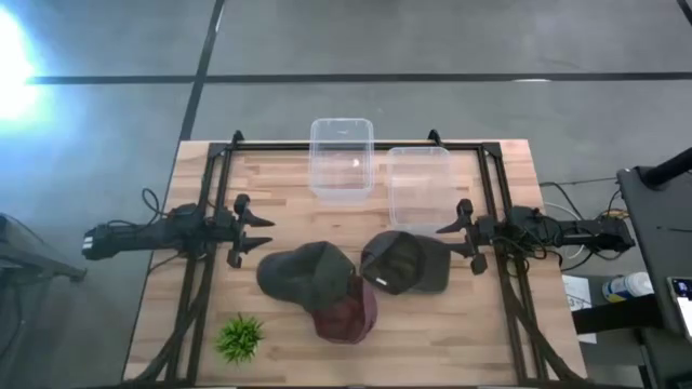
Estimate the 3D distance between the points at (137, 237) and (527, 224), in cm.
93.1
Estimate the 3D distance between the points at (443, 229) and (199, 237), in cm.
61.6
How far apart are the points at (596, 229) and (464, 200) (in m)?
0.327
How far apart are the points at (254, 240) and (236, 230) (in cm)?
5.9
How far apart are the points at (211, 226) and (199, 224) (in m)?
0.047
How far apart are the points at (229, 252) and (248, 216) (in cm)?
10.1
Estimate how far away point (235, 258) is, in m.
0.817
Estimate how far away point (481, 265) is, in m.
0.814
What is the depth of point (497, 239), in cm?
79.6
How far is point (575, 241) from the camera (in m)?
0.908
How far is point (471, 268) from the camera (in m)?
0.867
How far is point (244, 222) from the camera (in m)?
0.898
